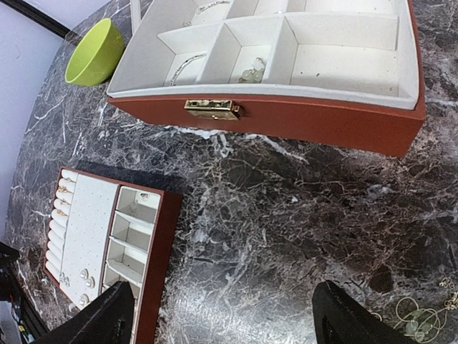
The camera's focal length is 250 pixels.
The sideways direction that takes the gripper toward the lime-green bowl at pixel (94, 60) is left.
the location of the lime-green bowl at pixel (94, 60) relative to the cream-lined red-brown tray at pixel (111, 227), in camera left/right, up/down, forward/back: 6.5cm to the left, 19.7cm up and 6.1cm forward
